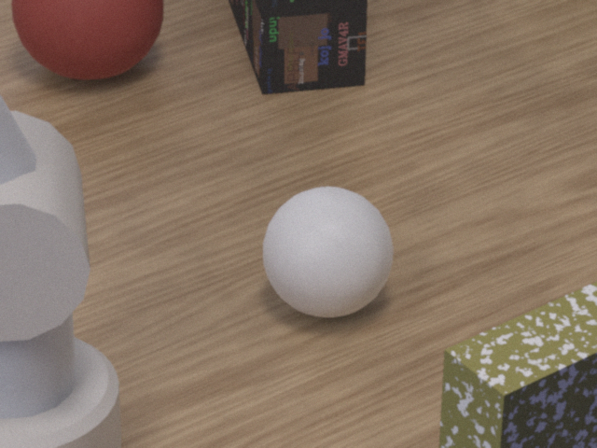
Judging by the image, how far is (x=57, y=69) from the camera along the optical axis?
42.99 inches

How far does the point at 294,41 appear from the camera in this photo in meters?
1.088

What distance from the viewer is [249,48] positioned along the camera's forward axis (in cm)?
112.7

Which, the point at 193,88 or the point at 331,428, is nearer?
the point at 331,428

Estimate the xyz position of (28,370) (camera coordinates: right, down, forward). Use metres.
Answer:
(-0.102, 0.055, 0.810)

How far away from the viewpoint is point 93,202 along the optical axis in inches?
39.98

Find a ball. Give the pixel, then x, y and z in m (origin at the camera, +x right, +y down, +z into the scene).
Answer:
[327, 252], at (0.012, 0.012, 0.902)

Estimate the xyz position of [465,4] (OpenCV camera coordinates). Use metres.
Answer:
(0.093, -0.122, 1.189)

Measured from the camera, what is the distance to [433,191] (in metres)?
1.025

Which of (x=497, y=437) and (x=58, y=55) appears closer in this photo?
(x=497, y=437)

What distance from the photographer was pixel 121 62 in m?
1.089

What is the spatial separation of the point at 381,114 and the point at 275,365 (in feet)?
0.716

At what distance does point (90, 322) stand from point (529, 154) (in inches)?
9.84

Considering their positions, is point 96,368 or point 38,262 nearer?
point 38,262

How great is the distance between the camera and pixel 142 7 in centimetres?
108.0

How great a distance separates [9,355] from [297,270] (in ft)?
0.496

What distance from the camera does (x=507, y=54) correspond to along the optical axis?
114.0 centimetres

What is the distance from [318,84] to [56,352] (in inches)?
12.97
